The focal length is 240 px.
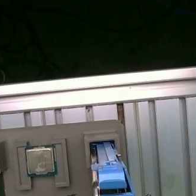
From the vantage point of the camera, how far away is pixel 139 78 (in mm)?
303

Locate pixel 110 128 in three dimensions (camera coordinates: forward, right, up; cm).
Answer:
(29.3, 1.5, -3.8)

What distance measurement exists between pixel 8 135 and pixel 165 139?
0.651ft

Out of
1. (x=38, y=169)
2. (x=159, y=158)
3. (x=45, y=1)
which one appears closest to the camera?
(x=38, y=169)

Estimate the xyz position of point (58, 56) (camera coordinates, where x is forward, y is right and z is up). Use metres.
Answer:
(1.135, -0.187, 0.197)

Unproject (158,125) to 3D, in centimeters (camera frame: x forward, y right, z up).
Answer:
(30.4, 7.8, -3.6)

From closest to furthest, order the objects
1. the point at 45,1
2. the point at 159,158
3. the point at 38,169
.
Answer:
the point at 38,169
the point at 159,158
the point at 45,1

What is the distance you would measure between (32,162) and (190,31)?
1.10 metres

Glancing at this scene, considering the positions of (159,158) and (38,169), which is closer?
(38,169)

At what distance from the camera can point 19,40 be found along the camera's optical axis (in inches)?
44.57

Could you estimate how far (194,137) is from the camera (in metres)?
0.30

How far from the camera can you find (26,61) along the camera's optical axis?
1132mm

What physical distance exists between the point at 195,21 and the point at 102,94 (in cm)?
103.9

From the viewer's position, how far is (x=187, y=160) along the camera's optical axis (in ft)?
1.00

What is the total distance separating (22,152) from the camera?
0.28 metres

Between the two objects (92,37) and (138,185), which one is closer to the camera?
(138,185)

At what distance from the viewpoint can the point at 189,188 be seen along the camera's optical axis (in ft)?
0.99

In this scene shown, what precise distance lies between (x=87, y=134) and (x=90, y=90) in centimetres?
5.6

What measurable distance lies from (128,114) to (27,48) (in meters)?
0.95

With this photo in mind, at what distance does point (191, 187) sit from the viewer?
30.3 cm

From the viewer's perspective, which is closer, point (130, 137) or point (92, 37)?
point (130, 137)

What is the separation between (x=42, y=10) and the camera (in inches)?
44.60

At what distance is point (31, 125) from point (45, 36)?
912 millimetres
